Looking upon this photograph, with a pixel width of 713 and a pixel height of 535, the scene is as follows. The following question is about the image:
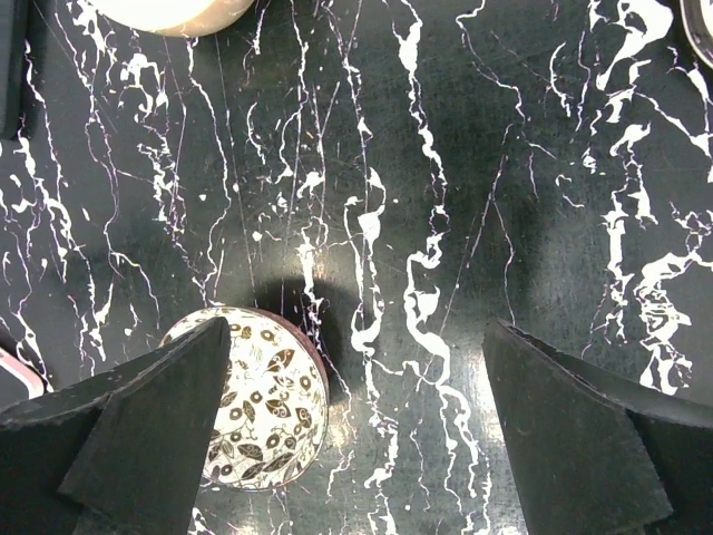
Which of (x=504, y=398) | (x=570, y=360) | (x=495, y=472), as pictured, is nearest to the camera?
(x=570, y=360)

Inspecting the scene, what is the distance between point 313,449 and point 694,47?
0.968 feet

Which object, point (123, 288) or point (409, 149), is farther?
point (123, 288)

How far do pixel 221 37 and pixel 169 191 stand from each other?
0.110m

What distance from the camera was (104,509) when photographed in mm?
77

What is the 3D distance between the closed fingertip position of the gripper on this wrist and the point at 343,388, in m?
0.168

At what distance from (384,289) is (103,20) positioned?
0.274m

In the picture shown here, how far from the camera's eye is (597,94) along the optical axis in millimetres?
243

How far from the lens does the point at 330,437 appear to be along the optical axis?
313mm

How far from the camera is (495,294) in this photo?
27.2 centimetres

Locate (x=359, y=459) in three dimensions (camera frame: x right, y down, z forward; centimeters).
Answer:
(-0.1, 13.4, 31.0)

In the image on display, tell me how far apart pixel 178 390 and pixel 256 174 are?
0.212m

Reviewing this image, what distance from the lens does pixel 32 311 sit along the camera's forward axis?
0.357 m

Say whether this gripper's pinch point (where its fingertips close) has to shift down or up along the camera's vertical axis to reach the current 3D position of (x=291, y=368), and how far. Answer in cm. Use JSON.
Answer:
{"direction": "down", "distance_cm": 4.7}

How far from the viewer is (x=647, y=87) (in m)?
0.237

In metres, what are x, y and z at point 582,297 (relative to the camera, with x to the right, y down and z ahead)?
(0.133, 0.015, 0.261)

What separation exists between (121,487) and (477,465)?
0.848ft

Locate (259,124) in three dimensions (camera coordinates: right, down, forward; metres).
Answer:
(-0.068, -0.099, 0.290)

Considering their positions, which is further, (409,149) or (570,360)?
(409,149)

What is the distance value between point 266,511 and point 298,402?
106 millimetres

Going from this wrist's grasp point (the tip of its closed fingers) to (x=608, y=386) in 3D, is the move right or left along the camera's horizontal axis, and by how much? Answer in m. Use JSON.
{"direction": "right", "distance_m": 0.052}

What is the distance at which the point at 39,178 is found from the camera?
1.103ft

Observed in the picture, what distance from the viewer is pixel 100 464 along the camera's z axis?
7.6 cm

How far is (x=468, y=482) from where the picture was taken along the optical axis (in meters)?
0.295

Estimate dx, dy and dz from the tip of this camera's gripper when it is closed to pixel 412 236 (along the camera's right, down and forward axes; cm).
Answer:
(3.5, -4.2, 12.9)

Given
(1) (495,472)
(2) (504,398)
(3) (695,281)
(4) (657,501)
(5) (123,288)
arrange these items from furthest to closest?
(5) (123,288)
(1) (495,472)
(3) (695,281)
(2) (504,398)
(4) (657,501)

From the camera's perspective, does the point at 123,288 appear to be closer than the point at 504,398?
No
